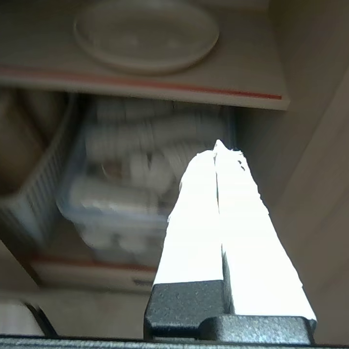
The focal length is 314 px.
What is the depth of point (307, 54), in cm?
34.7
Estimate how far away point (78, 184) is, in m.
0.529
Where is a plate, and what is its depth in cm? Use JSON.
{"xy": [146, 33], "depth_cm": 47.4}
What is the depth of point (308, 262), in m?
0.314
